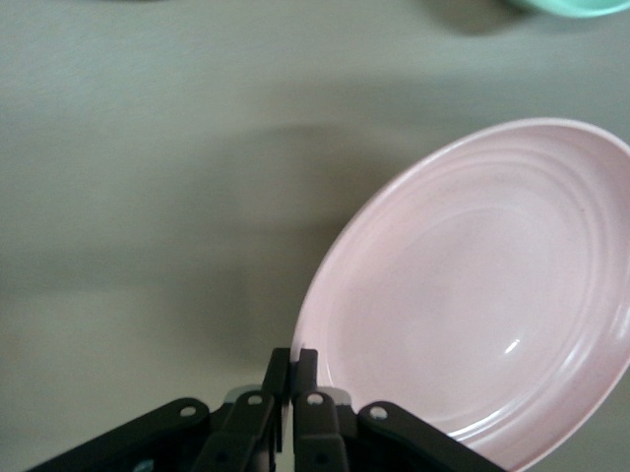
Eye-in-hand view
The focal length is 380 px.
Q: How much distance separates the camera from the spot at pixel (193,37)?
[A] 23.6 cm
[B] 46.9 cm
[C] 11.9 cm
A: [A]
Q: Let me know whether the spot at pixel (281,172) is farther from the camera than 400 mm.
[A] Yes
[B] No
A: [B]
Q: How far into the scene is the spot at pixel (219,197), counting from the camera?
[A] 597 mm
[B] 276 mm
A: [B]
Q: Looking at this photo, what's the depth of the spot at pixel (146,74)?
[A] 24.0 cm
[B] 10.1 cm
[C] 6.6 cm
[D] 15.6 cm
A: [A]
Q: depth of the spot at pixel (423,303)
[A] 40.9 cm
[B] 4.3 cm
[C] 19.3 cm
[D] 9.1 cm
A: [C]
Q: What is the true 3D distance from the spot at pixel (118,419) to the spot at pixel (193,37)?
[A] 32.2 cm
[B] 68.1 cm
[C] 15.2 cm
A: [A]
